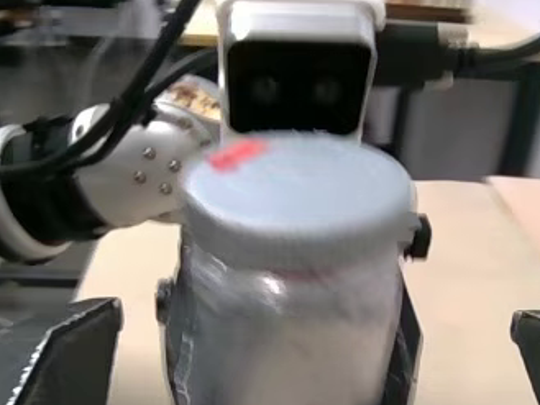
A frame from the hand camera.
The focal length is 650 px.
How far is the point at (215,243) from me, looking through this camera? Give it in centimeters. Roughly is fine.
approximately 11 centimeters
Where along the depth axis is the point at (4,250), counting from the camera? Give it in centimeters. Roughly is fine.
approximately 31 centimeters
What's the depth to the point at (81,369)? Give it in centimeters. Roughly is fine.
approximately 8 centimeters
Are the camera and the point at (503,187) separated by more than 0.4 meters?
yes
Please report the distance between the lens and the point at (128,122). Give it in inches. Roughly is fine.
approximately 10 inches
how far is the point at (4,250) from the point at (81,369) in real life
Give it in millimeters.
approximately 246 millimeters
